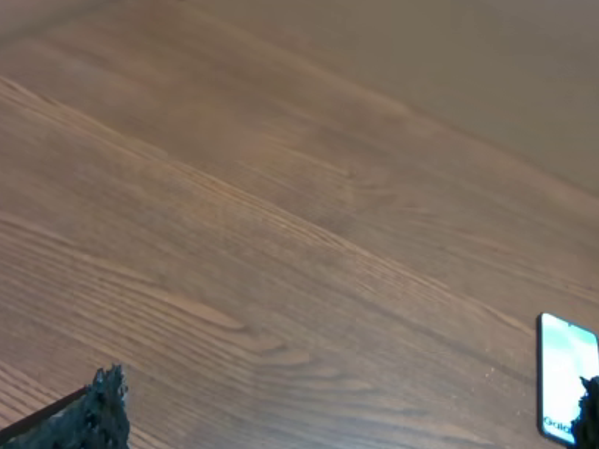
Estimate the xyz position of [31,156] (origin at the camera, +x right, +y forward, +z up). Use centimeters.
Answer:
(-27.9, 53.9, 7.1)

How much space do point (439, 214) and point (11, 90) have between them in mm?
545

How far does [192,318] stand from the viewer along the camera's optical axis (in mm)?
443

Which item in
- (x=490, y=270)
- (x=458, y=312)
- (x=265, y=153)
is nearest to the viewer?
(x=458, y=312)

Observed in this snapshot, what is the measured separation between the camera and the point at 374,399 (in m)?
0.423

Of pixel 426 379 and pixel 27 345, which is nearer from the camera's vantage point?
pixel 27 345

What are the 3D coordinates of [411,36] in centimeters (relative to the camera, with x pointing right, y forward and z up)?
(18.2, 76.2, 30.4)

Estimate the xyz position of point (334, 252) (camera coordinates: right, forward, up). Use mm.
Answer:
(41, 539, -32)

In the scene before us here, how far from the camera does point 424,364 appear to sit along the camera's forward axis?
46.0cm

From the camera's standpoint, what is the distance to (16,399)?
0.369 metres

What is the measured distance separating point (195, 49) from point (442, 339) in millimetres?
578

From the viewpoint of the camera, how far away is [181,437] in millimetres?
371

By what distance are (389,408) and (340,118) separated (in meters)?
0.459

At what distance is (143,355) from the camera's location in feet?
1.347

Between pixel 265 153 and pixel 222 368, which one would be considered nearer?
pixel 222 368

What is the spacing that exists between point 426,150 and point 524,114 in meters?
0.187

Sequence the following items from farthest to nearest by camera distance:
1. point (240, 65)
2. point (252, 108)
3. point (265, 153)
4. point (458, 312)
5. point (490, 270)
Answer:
point (240, 65), point (252, 108), point (265, 153), point (490, 270), point (458, 312)

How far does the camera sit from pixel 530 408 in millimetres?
449

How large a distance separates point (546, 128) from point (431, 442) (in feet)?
1.892

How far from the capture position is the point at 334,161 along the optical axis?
659 mm

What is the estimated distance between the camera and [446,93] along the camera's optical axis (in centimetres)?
78.9

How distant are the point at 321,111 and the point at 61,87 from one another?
345 mm

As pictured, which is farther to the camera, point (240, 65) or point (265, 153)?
point (240, 65)
